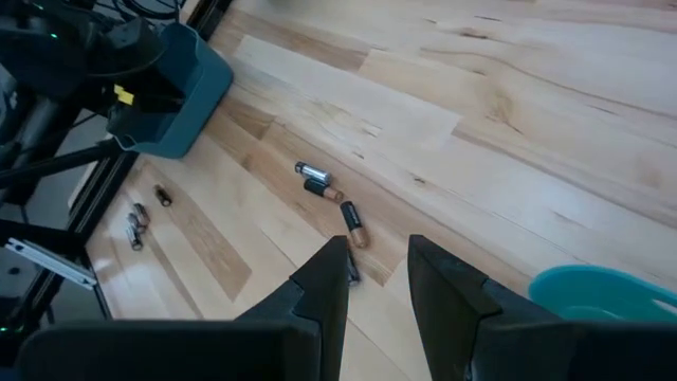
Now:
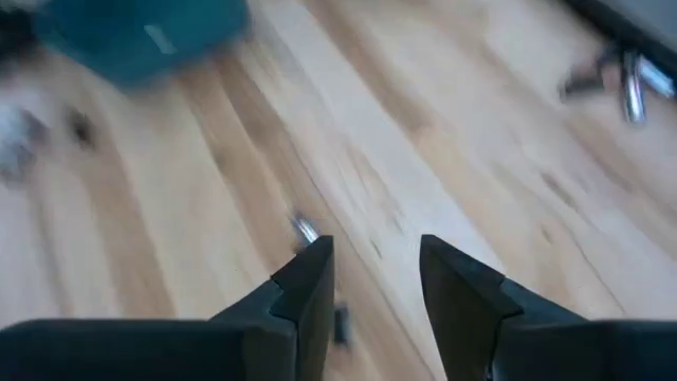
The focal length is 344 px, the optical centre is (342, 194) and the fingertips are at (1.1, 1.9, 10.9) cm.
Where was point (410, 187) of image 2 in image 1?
[371, 104]
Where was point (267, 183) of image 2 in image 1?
[276, 159]
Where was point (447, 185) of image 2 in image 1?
[394, 85]
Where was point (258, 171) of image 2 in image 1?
[268, 155]
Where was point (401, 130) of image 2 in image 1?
[350, 72]
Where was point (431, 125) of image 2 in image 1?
[367, 55]
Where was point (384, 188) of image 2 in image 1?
[350, 115]
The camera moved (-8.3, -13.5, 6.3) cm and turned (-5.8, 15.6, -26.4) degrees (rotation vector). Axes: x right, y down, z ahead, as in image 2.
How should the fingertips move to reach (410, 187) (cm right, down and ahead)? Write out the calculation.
Same point in image 1: (371, 104)
Lens distortion: small
Corrected for the turn = (371, 104) rotated by (5.8, -15.6, 26.4) degrees = (326, 69)
Disparity in y = 69 − 187 = -118 px
Pixels from centre = 69 − 194 = -125 px
Depth = (focal length × move down − pixels from centre × move ahead) / disparity = (344 × (-13.5) − (-125) × 6.3) / (-118) = (-4644 − (-787.5)) / (-118) = -3856.5 / (-118) = 32.7 cm
Right of the camera = (x − centre x) × depth / focal length = (410 − 342) × 32.7 / 344 = 6.5 cm
Down from the camera = (y − centre y) × depth / focal length = (187 − 194) × 32.7 / 344 = -0.7 cm
From the fingertips = (right, down, depth) − fingertips = (6.5, -0.7, 32.7) − (1.1, 1.9, 10.9) = (5.4, -2.6, 21.8) cm
If I closed now, would that point be between the fingertips? no
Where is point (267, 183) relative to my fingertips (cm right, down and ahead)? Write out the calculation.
Same point in image 1: (276, 159)
Lens distortion: small
Corrected for the turn = (276, 159) rotated by (5.8, -15.6, 26.4) degrees = (206, 68)
Disparity in y = 68 − 183 = -115 px
Pixels from centre = 68 − 194 = -126 px
Depth = (focal length × move down − pixels from centre × move ahead) / disparity = (344 × (-13.5) − (-126) × 6.3) / (-115) = (-4644 − (-793.8)) / (-115) = -3850.2 / (-115) = 33.5 cm
Right of the camera = (x − centre x) × depth / focal length = (267 − 342) × 33.5 / 344 = -7.3 cm
Down from the camera = (y − centre y) × depth / focal length = (183 − 194) × 33.5 / 344 = -1.1 cm
From the fingertips = (right, down, depth) − fingertips = (-7.3, -1.1, 33.5) − (1.1, 1.9, 10.9) = (-8.4, -3.0, 22.6) cm
If I closed now, would that point be between the fingertips? no
